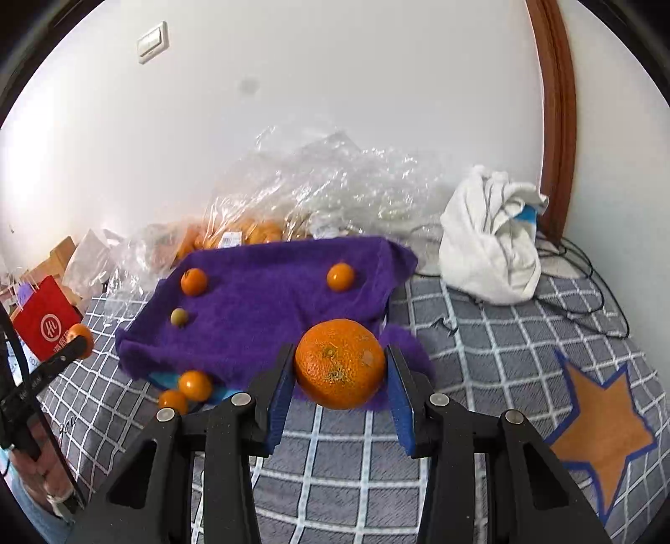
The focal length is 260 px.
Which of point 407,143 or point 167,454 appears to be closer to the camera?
point 167,454

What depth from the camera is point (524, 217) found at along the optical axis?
11.73 inches

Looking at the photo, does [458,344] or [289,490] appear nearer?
[289,490]

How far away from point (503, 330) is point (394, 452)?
0.17 m

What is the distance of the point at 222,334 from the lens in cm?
28.0

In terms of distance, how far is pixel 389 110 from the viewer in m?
0.37

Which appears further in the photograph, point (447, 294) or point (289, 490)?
point (447, 294)

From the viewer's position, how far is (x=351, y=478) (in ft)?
0.49

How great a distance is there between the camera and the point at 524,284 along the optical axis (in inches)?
9.38

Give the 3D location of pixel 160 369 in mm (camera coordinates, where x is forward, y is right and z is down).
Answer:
(236, -209, 98)

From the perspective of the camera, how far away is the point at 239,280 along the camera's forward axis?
0.36 metres

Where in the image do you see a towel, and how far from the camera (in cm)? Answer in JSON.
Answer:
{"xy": [268, 309], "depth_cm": 30.6}

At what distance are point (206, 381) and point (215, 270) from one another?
218 millimetres

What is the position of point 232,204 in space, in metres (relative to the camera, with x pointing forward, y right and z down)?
(0.446, -0.205, -0.154)

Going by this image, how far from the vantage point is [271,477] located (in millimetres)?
155

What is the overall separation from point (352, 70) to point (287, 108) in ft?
0.44

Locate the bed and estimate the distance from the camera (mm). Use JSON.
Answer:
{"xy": [481, 376], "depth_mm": 194}

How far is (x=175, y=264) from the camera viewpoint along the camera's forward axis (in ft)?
1.34

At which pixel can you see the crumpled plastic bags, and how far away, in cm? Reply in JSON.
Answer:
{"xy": [293, 200], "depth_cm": 43.7}

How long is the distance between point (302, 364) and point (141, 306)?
1.351ft
